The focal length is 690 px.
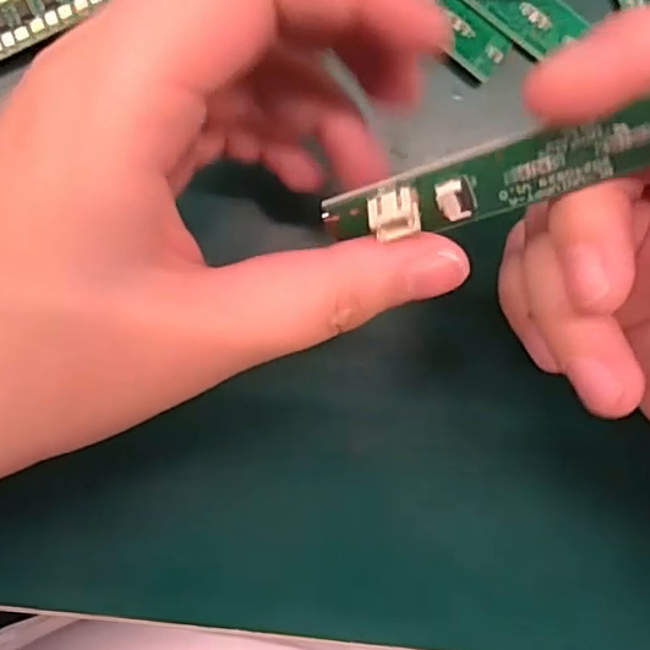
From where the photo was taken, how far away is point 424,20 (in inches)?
5.19

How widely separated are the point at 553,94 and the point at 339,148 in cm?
6.1

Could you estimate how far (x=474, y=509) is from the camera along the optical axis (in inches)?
8.94

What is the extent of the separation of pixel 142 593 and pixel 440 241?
14.7 centimetres

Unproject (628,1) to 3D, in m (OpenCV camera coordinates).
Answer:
(0.087, -0.092, 0.215)

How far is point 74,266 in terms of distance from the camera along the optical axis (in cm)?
11.7

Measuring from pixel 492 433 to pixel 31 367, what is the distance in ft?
0.478

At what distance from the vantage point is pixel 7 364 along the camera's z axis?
0.424ft

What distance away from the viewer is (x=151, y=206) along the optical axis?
0.119 meters

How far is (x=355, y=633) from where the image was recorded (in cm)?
22.5

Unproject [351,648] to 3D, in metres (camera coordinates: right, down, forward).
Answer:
(0.011, 0.143, 0.295)

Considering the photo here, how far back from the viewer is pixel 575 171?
0.428 ft

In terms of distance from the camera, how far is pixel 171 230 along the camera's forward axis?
126mm

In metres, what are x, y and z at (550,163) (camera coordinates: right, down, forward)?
(0.039, -0.028, 0.128)

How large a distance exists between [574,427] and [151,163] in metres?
0.158

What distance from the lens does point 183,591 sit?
21.3 cm
